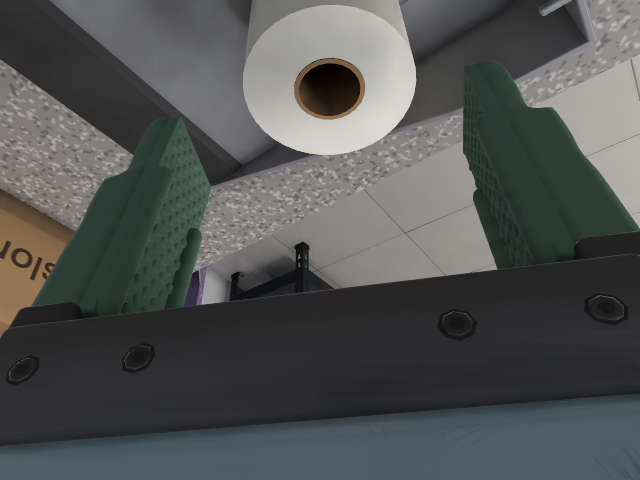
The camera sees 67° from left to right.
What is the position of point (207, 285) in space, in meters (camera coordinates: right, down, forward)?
(-0.444, 0.180, 1.920)

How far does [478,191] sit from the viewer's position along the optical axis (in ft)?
0.425

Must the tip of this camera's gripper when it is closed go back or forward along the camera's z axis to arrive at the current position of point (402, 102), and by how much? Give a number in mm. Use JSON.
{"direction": "forward", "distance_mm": 25}

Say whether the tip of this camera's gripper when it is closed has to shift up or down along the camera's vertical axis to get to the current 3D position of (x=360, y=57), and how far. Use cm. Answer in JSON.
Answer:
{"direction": "up", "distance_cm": 2.7}

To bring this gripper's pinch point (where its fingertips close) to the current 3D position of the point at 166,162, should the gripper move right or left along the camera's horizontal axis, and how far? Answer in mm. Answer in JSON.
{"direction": "left", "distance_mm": 43}

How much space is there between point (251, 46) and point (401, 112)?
0.058m

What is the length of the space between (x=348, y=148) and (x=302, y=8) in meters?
0.058

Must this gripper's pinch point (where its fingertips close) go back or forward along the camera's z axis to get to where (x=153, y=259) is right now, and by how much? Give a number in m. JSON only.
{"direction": "back", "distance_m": 0.033}

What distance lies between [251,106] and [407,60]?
56 millimetres

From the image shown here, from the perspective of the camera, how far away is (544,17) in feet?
0.618

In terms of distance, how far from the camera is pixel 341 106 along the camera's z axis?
7.07 inches

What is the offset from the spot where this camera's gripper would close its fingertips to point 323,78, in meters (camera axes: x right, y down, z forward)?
(0.000, -0.031, 0.042)

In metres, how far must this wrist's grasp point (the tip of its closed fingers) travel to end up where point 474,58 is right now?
0.091

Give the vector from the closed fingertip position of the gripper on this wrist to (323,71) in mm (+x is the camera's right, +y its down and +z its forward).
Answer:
(0, -34, 45)

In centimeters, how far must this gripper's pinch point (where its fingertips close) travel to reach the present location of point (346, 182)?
14.2

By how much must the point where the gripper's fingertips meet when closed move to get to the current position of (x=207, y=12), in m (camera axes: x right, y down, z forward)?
(-0.049, -0.062, 0.054)

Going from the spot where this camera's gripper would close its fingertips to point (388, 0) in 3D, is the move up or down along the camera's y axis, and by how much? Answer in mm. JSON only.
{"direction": "up", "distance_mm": 47}

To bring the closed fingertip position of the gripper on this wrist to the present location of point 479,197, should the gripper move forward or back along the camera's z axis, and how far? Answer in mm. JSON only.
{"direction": "back", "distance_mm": 22}

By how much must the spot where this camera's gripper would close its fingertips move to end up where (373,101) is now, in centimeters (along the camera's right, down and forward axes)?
(1.8, -1.6, 2.4)

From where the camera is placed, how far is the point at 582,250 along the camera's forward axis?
0.078 metres
